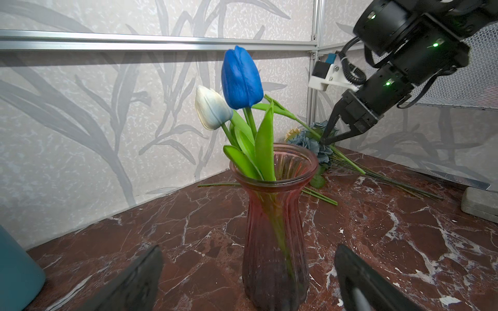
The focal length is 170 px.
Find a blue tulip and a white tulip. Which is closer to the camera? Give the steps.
Blue tulip: pixel (241, 78), depth ≈ 12.0 cm
White tulip: pixel (211, 110), depth ≈ 17.6 cm
Compare the depths: 12.0 < 17.6
Closer to the camera: blue tulip
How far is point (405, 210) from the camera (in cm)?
41.2
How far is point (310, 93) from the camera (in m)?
0.853
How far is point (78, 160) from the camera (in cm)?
43.3
